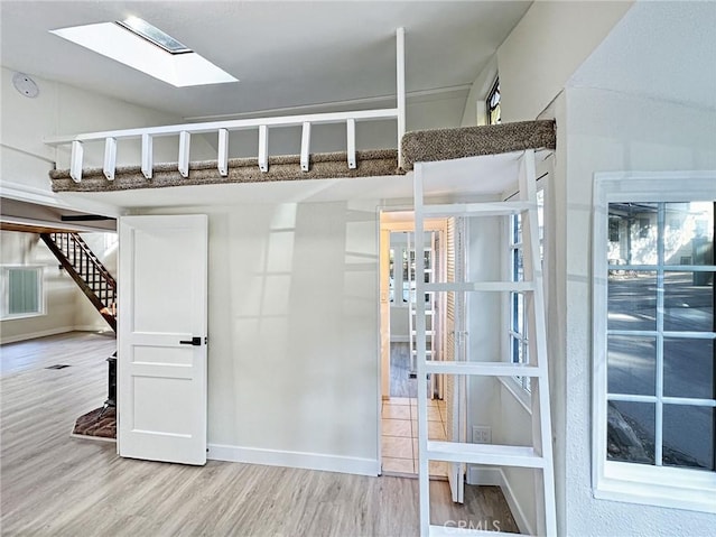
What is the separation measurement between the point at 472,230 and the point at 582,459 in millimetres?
1580

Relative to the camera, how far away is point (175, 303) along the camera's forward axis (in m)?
2.88

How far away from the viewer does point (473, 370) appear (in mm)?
1506

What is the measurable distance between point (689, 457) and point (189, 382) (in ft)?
10.1

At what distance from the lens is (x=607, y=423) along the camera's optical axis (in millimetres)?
1494

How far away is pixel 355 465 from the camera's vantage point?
2.68 meters

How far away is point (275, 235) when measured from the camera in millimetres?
2831

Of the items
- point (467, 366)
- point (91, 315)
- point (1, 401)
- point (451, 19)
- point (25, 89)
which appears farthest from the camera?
point (91, 315)

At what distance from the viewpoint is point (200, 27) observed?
2.01 m

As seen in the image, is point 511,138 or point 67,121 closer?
point 511,138

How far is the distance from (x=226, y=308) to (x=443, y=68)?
8.32 feet

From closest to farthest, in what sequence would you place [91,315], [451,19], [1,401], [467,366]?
[467,366] → [451,19] → [1,401] → [91,315]

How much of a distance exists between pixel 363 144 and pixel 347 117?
1334 millimetres

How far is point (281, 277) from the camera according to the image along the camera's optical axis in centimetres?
283

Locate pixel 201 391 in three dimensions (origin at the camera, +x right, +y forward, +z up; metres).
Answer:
(-1.28, 2.82, -1.01)

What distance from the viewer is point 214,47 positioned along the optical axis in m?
2.23

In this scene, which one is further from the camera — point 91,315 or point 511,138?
point 91,315

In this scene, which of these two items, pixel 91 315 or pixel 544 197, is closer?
pixel 544 197

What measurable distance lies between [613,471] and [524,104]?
5.97 feet

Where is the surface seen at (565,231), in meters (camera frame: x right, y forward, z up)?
(0.89, 1.48, 0.16)

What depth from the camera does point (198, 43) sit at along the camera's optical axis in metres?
2.17

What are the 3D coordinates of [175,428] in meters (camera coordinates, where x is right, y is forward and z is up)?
(-1.51, 2.86, -1.33)

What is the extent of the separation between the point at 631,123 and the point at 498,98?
139 cm
